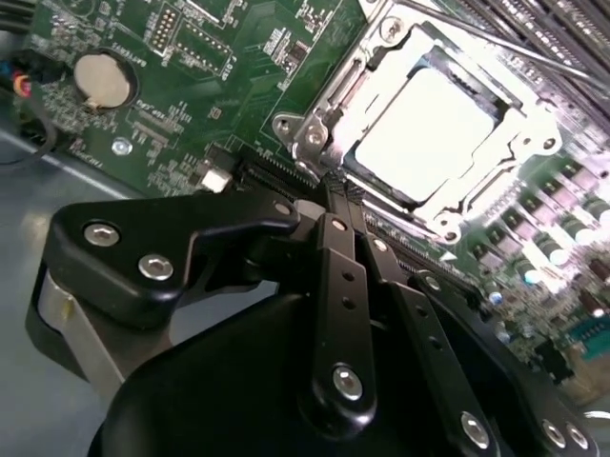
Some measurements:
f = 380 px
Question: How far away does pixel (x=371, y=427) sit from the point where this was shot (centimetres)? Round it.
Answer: Pixel (x=371, y=427) sits about 7cm away.

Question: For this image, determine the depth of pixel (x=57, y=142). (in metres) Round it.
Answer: 0.16m.

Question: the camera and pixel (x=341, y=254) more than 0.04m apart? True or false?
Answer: True

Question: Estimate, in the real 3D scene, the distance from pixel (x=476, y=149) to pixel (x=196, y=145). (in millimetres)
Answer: ~114mm

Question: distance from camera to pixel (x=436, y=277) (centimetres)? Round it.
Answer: 12cm, roughly.

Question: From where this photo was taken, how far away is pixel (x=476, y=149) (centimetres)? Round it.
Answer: It's 15cm away.

